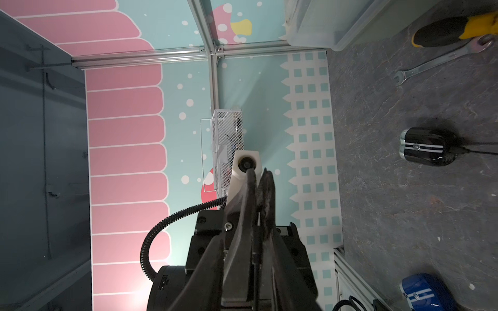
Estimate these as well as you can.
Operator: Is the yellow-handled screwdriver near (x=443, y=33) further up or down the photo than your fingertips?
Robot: Up.
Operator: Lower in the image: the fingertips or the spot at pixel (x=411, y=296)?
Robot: The spot at pixel (x=411, y=296).
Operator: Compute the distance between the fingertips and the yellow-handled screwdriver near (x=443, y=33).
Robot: 369 millimeters.
